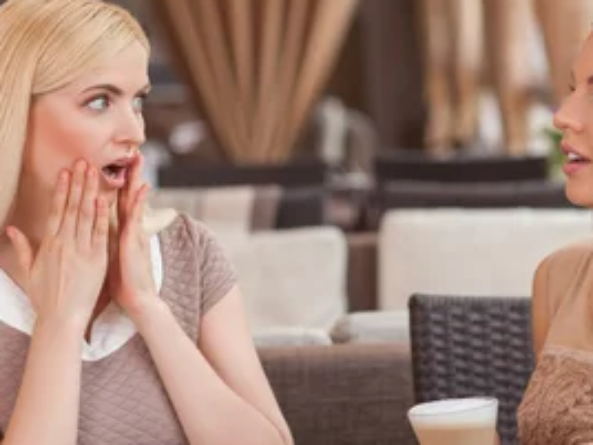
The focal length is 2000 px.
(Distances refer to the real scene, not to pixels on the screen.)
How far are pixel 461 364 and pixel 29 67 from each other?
786mm

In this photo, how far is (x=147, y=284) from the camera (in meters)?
2.34

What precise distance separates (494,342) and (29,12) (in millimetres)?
823

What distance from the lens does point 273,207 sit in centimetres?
560

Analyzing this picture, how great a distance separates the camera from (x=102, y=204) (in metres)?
2.23

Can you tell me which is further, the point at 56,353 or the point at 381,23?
the point at 381,23

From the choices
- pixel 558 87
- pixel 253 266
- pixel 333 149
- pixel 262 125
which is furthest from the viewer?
pixel 333 149

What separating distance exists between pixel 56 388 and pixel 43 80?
368 mm

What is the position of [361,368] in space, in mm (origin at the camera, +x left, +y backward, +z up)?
(-96, -2935, -214)

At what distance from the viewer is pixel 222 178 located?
656 cm

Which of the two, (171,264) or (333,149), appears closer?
(171,264)

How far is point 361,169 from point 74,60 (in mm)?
8972

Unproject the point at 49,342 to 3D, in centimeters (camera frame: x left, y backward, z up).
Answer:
(27, -220, -13)

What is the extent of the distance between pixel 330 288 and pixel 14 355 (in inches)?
96.5

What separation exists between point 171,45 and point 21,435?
6421 mm

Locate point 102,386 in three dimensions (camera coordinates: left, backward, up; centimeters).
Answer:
(23, -234, -19)

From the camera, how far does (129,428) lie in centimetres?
234

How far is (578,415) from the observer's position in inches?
85.7

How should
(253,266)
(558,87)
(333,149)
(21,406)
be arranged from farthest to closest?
(333,149), (558,87), (253,266), (21,406)

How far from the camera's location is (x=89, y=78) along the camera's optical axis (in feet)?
7.57

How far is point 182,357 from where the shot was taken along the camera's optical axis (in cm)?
229

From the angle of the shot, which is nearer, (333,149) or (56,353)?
(56,353)

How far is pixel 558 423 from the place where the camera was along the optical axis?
7.21 feet
